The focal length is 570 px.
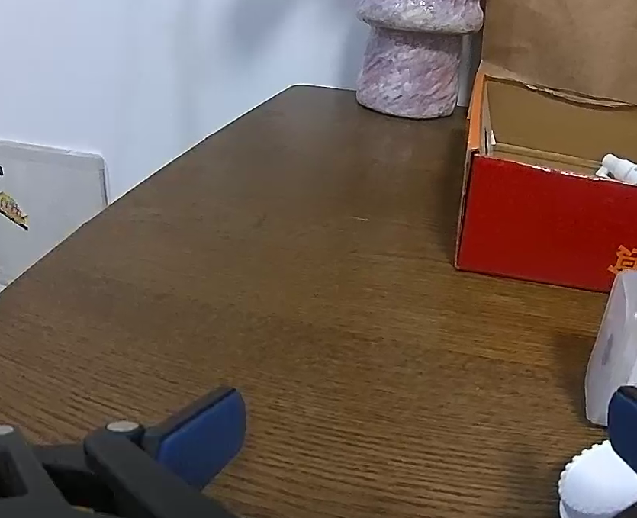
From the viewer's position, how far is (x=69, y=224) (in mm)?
978

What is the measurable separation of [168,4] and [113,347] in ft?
2.061

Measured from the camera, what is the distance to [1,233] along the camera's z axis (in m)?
1.064

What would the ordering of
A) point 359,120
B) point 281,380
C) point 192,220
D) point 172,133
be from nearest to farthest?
point 281,380 → point 192,220 → point 359,120 → point 172,133

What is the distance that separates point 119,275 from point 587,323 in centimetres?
25.8

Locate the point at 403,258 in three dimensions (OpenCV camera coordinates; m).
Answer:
(0.049, 0.000, 0.331)

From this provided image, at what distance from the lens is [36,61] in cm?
85.1

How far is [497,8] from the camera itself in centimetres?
54.9

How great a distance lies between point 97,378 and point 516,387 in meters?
0.187

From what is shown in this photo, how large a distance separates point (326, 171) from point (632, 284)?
286 mm

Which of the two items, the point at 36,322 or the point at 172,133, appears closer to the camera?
the point at 36,322

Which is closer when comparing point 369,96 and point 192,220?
point 192,220

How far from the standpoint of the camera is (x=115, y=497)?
86mm

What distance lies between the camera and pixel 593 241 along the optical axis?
0.934ft

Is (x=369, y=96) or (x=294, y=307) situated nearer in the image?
(x=294, y=307)

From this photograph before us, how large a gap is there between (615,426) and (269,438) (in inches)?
5.24

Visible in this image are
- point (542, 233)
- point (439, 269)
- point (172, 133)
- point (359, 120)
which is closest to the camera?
point (542, 233)

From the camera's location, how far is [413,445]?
0.690 feet

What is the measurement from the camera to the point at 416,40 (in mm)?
538

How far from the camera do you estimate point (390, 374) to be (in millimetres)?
246

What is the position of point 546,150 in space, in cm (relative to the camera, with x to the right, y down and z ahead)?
(20.7, -10.1, 48.7)

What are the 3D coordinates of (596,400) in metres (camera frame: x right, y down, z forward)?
(0.111, 0.059, 0.208)

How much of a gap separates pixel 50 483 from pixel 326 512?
127 millimetres
